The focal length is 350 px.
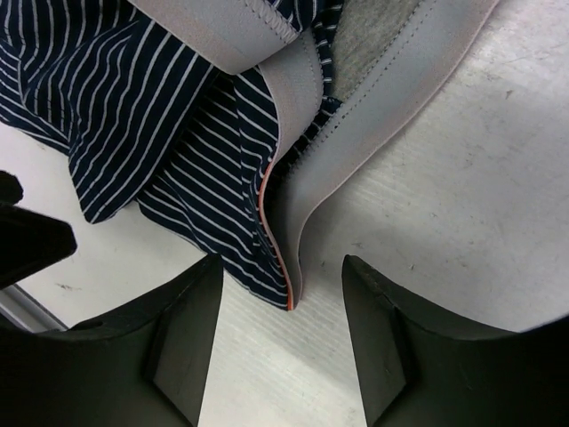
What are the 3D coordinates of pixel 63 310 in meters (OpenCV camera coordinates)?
(-0.171, 0.076, 0.271)

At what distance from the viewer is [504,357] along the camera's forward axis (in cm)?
4.6

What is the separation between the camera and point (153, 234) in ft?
0.68

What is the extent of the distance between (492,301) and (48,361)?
14.8 centimetres

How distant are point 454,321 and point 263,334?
0.432 ft

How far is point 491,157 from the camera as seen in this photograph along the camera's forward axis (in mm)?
124

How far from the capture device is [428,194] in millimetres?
137

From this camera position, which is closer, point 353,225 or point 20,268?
point 20,268

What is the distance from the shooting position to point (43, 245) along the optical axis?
0.394 ft

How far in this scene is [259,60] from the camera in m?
0.12

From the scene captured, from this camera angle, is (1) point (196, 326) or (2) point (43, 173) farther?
(2) point (43, 173)

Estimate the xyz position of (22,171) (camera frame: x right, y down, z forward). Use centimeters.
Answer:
(-18.2, -2.9, 24.2)

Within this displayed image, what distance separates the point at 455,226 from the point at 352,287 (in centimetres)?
4.8

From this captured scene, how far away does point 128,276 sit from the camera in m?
0.23

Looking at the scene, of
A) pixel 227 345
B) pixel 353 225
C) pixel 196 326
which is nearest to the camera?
pixel 196 326

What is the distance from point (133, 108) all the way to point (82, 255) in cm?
14.1

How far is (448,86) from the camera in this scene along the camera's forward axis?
4.87 inches

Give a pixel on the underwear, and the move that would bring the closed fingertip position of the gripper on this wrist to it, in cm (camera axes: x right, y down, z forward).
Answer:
[151, 107], offset (-5.2, -6.2, -0.4)
